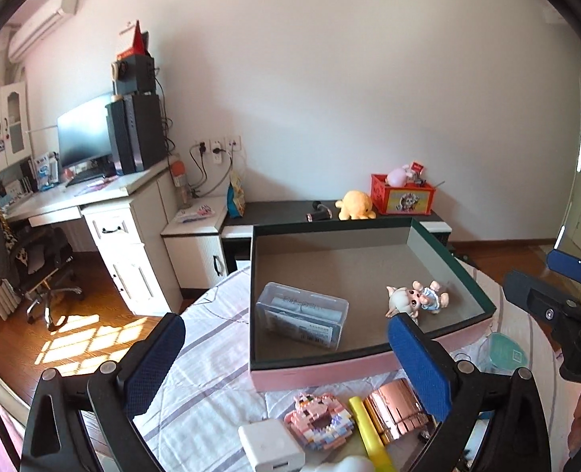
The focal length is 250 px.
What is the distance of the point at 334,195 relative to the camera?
4.631ft

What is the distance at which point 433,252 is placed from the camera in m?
0.343

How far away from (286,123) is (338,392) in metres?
1.250

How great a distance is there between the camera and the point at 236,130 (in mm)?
1207

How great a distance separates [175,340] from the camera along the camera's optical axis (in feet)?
0.297

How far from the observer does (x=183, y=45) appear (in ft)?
3.060

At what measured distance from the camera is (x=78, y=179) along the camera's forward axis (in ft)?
3.433

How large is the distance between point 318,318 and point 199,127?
1280 mm

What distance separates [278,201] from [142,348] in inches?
53.08

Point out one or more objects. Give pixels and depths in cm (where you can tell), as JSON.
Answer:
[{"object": "white charger", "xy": [271, 448], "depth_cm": 13.4}, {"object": "yellow marker", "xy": [370, 436], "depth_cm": 14.6}, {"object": "clear plastic flosser case", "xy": [303, 318]}, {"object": "small doll", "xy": [416, 300], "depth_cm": 25.7}]

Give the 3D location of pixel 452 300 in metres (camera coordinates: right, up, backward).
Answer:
(0.234, -0.091, -0.291)

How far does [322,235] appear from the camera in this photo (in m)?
0.395

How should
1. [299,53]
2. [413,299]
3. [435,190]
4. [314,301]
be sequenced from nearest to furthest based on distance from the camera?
[314,301], [413,299], [299,53], [435,190]

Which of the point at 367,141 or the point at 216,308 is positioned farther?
the point at 367,141

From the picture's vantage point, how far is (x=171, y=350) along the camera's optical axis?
86mm

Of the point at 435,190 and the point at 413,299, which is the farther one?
the point at 435,190

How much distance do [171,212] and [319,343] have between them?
116.6cm

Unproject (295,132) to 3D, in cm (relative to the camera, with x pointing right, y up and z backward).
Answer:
(2.9, 54.8, -122.8)
